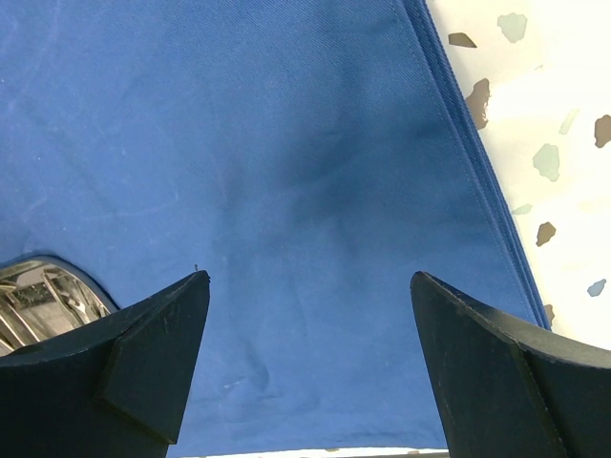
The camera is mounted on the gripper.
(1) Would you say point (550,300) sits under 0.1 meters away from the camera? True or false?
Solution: false
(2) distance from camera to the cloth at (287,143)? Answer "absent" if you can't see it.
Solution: roughly 0.169 meters
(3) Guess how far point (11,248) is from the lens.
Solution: roughly 0.251 meters
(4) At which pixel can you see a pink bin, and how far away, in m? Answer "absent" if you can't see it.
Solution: absent
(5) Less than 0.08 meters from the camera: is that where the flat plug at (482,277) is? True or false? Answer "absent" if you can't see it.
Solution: absent
